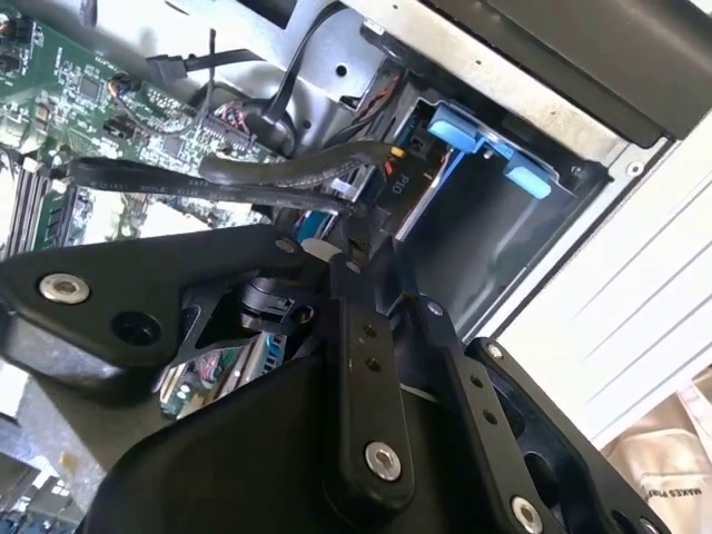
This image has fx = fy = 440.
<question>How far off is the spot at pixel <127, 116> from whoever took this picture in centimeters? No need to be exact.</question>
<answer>28 cm</answer>
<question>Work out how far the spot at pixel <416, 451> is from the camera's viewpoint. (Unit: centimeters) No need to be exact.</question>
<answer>8 cm</answer>
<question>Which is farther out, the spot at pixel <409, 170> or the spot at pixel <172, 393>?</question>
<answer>The spot at pixel <172, 393></answer>
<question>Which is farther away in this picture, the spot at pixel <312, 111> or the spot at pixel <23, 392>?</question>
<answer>The spot at pixel <312, 111></answer>
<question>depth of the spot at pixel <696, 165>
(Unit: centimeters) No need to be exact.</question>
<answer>30 cm</answer>
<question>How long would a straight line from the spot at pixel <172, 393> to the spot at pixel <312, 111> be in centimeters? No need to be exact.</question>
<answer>27 cm</answer>
